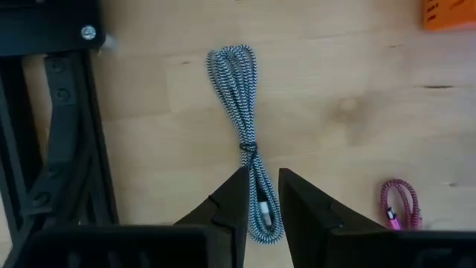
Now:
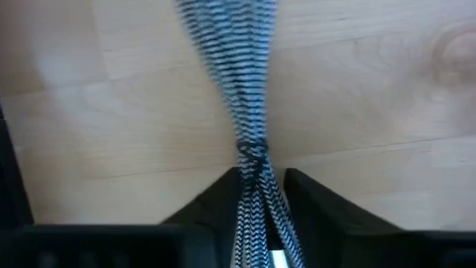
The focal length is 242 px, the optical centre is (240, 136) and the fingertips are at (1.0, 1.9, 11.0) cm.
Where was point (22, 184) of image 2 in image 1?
[110, 173]
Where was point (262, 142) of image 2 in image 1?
[254, 144]
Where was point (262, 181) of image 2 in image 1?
[255, 164]
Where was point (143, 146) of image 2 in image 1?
[185, 150]
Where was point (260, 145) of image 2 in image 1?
[254, 145]
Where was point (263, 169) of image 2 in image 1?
[255, 157]
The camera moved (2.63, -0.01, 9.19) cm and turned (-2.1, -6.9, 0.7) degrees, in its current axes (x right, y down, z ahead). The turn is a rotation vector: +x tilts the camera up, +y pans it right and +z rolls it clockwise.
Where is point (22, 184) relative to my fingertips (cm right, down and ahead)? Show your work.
Same point in image 1: (110, 173)
Lens distortion: small
Corrected for the turn = (110, 173) rotated by (2.1, 6.9, -0.7) degrees = (146, 164)
Shift in x = 146 - 22 = 124 px
Pixels from centre = 146 - 240 = -94 px
Depth = (focal length * move right - pixels from centre * move ahead) / shift = (242 * 2.63 - (-94) * 9.19) / 124 = (636.46 - (-863.86)) / 124 = 1500.32 / 124 = 12.1 cm
Right of the camera ~ -11.1 cm
Down from the camera ~ 2.4 cm
From the fingertips = (right, down, depth) - fingertips = (-11.1, 2.4, 12.1) - (1.0, 1.9, 11.0) = (-12.1, 0.5, 1.1) cm
Is that point where the fingertips would close? no
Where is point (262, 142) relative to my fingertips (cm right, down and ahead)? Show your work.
Same point in image 1: (254, 144)
Lens distortion: small
Corrected for the turn = (254, 144) rotated by (2.1, 6.9, -0.7) degrees = (284, 135)
Shift in x = 284 - 262 = 22 px
Pixels from centre = 284 - 240 = 44 px
Depth = (focal length * move right - pixels from centre * move ahead) / shift = (242 * 2.63 - 44 * 9.19) / 22 = (636.46 - 404.36) / 22 = 232.1 / 22 = 10.5 cm
Right of the camera = (x - centre x) * depth / focal length = (262 - 240) * 10.5 / 242 = 1.0 cm
Down from the camera = (y - centre y) * depth / focal length = (142 - 136) * 10.5 / 242 = 0.3 cm
From the fingertips = (right, down, depth) - fingertips = (1.0, 0.3, 10.5) - (1.0, 1.9, 11.0) = (0.0, -1.6, -0.5) cm
Is that point where the fingertips would close? maybe
